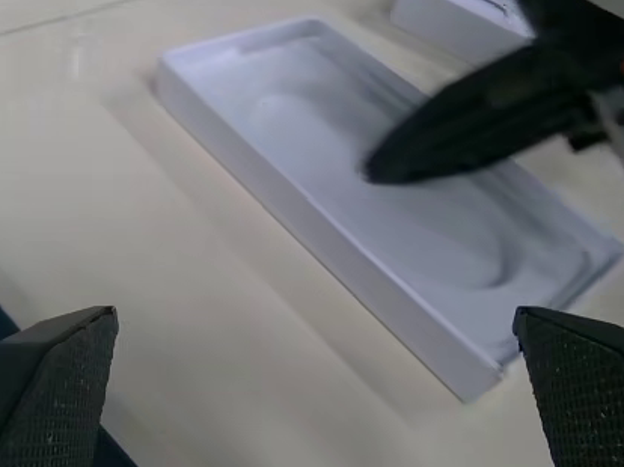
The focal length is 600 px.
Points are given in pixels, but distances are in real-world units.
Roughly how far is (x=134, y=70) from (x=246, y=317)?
0.136 m

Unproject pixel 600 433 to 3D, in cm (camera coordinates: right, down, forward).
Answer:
(3.8, 2.6, 7.9)

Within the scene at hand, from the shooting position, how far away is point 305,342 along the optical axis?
18.9cm

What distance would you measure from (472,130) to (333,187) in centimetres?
5.5

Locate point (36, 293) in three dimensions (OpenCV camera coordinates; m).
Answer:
(-0.081, 0.018, 0.168)

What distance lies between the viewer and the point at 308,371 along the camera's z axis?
0.183 m

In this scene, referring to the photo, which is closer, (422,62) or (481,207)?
(481,207)

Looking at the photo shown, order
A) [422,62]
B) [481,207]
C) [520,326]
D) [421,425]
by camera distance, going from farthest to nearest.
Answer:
[422,62] → [481,207] → [421,425] → [520,326]

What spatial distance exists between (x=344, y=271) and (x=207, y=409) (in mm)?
72

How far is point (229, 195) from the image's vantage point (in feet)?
0.733

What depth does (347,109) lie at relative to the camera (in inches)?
10.74

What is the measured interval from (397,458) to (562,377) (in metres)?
0.093

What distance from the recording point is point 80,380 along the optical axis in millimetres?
82

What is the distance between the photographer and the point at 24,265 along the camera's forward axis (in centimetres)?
17.3

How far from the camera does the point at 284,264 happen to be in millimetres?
208

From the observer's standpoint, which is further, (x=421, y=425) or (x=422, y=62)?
(x=422, y=62)

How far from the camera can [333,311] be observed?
0.201 metres

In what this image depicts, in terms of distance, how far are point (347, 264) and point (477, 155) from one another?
0.229ft

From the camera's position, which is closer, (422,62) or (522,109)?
(522,109)

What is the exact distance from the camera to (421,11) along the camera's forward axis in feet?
1.152

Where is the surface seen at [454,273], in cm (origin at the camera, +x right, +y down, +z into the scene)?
(5.1, 1.5, 21.9)

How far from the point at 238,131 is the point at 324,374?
0.098 meters

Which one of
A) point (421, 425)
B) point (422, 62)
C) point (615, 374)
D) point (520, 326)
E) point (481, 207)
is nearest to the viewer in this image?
point (615, 374)
